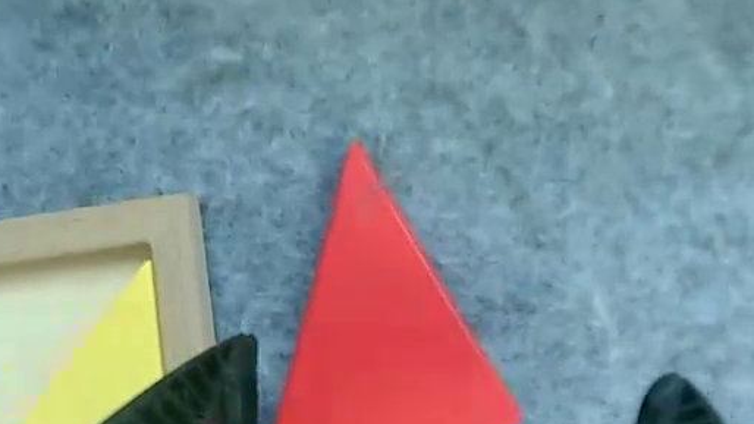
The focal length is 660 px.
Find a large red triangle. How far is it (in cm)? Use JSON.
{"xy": [393, 392], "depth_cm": 13.7}
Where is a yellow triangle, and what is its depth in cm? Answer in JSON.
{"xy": [116, 363], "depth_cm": 14.4}
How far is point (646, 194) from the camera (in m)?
0.14
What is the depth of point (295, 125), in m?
0.15
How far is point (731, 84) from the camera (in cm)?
14.1
